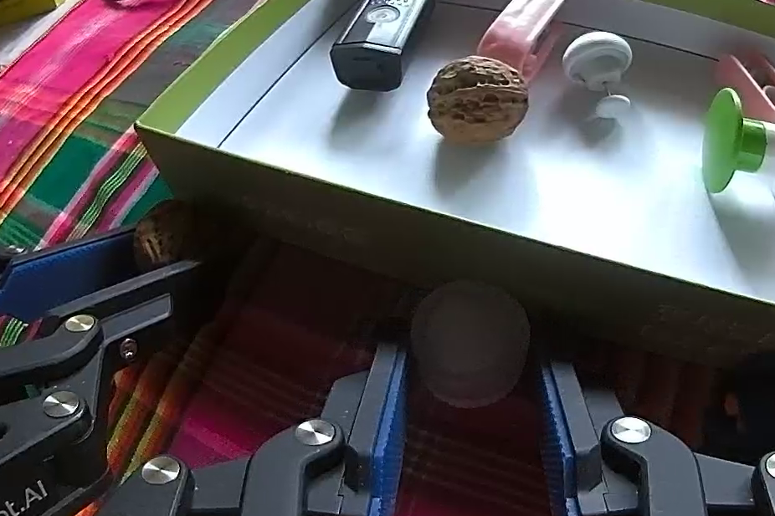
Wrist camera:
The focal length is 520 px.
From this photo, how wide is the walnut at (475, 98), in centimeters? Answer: approximately 3.1cm
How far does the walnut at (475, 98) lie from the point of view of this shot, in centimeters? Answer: approximately 15.0cm
